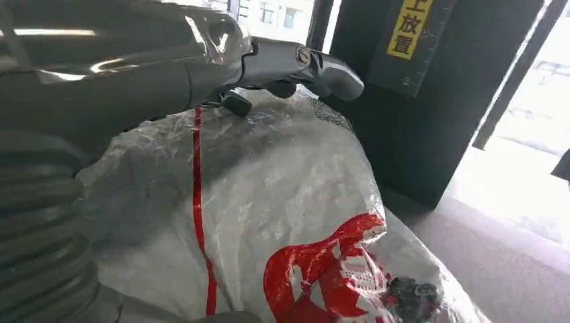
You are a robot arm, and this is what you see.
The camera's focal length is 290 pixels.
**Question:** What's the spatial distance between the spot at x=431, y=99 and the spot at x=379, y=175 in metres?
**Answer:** Approximately 0.095 metres

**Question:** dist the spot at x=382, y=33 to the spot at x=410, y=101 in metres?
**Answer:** Approximately 0.068 metres

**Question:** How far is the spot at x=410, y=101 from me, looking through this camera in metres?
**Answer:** Approximately 0.274 metres

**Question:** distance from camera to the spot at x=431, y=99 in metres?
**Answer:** Approximately 0.263 metres

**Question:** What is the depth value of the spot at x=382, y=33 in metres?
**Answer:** Approximately 0.266 metres

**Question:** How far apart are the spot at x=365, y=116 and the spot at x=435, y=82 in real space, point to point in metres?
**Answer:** Approximately 0.071 metres

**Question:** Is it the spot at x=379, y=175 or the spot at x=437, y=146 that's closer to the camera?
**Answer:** The spot at x=437, y=146

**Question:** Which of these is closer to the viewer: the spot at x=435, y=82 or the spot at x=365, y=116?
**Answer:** The spot at x=435, y=82

